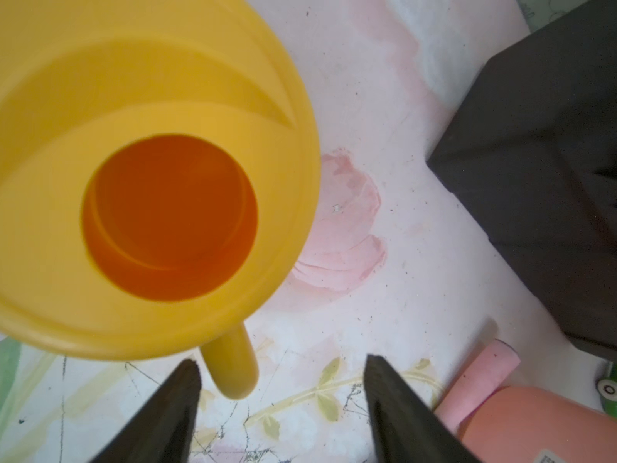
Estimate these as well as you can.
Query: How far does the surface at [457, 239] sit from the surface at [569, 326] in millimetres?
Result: 192 mm.
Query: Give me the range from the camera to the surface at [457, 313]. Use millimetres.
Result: 285 mm.
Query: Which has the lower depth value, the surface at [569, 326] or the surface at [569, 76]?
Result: The surface at [569, 76].
